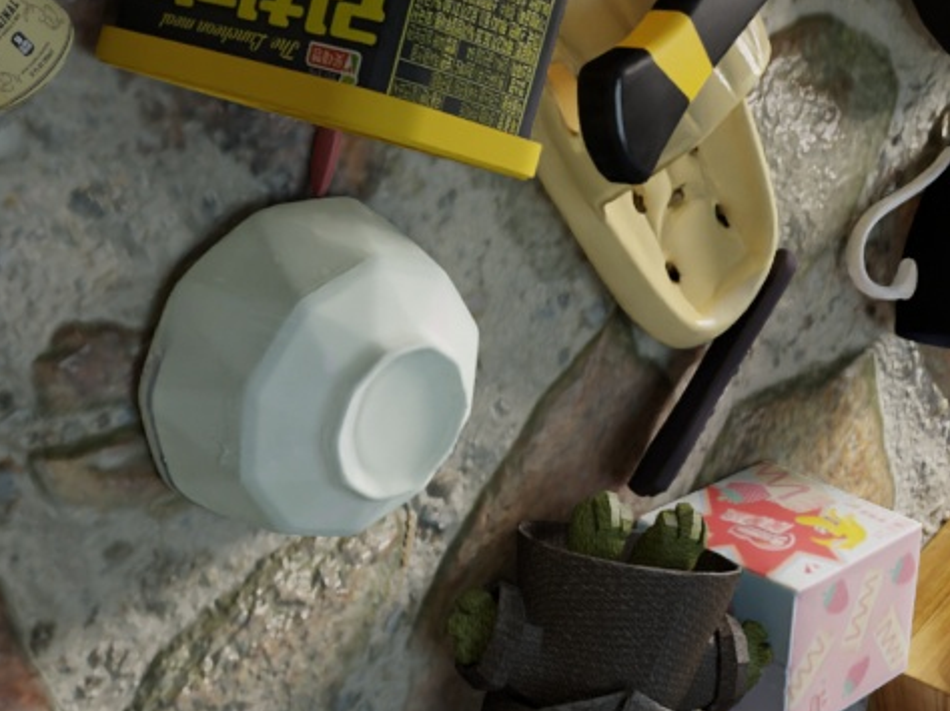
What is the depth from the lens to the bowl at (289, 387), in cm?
60.6
